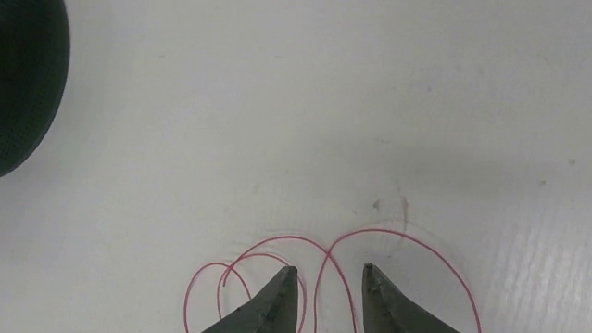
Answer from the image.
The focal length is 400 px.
> How far is the dark grey perforated round spool in front of your fingers, counting only the direction they point? (in centimeters) A rough figure will do. Spell it out.
Nineteen centimetres.
> how far is the dark grey perforated round spool off the gripper centerline, left or right? (in centimeters) A rough figure will do. Spell it out.
Twenty-three centimetres to the left.
